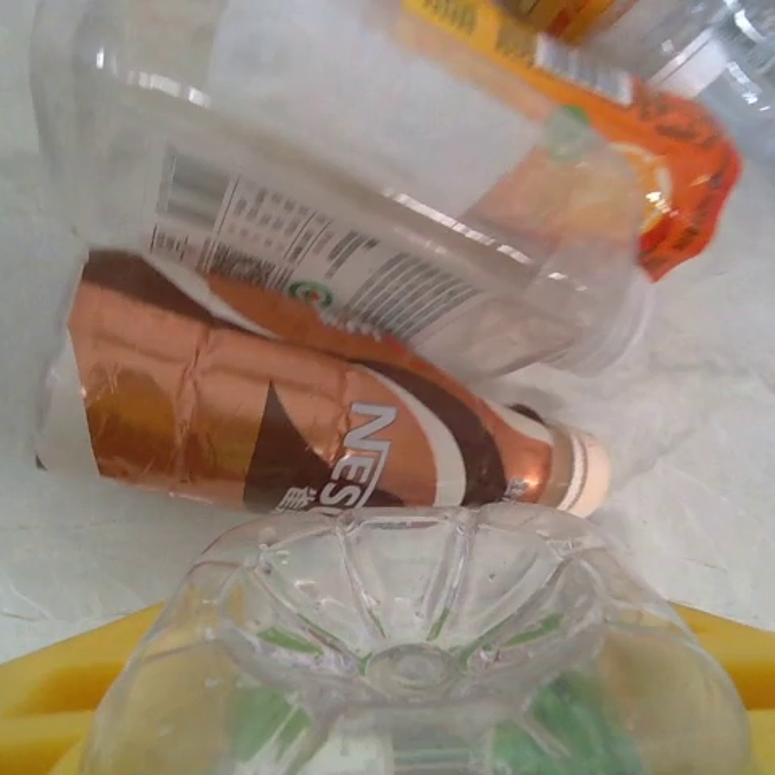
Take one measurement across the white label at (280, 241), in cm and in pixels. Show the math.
True size ≈ 8.1 cm
Endpoints: (157, 198), (469, 309)
Size in pixels = √((469 - 157)² + (309 - 198)²) = 331 px
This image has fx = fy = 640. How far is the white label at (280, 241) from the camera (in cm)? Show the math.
Distance from the camera = focal length · true size / size in pixels = 640 · 8.1 / 331 = 15.7 cm
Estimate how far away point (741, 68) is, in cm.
25.0
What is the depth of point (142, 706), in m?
0.061
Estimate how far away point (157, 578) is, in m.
0.182
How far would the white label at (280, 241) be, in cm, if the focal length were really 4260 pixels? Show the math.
Distance from the camera = focal length · true size / size in pixels = 4260 · 8.1 / 331 = 104.2 cm
